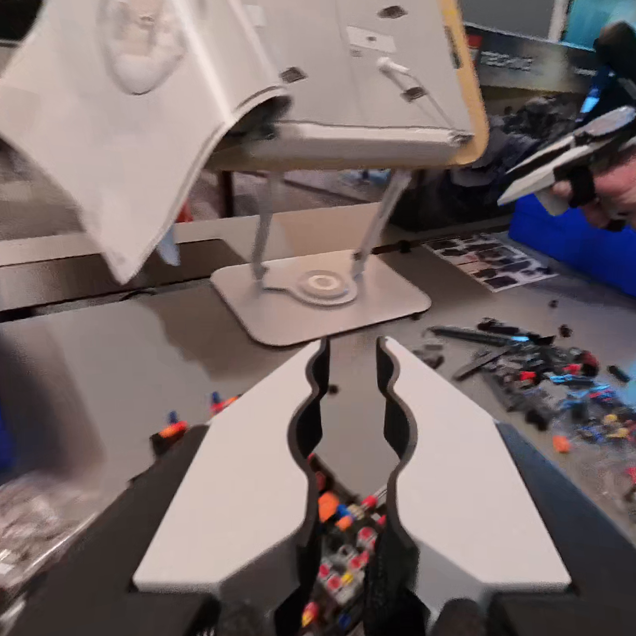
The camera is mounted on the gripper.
Between the spot at [334, 566] and the spot at [334, 79], which is nearer the lens?
Options: the spot at [334, 566] | the spot at [334, 79]
the spot at [334, 566]

How far away from the viewer does the spot at [167, 422] sit?
Options: 177 mm | 323 mm
323 mm

Kindly provide the distance between the spot at [257, 43] and the spot at [153, 275].
Options: 278 mm | 1292 mm | 599 mm
278 mm

Identify whichever of the spot at [153, 275] and the spot at [322, 224] lies farther from the camera.
Options: the spot at [322, 224] | the spot at [153, 275]
the spot at [322, 224]

What is the distance between the camera and the spot at [257, 43]?
Options: 589 mm | 164 mm | 87 mm | 311 mm
311 mm

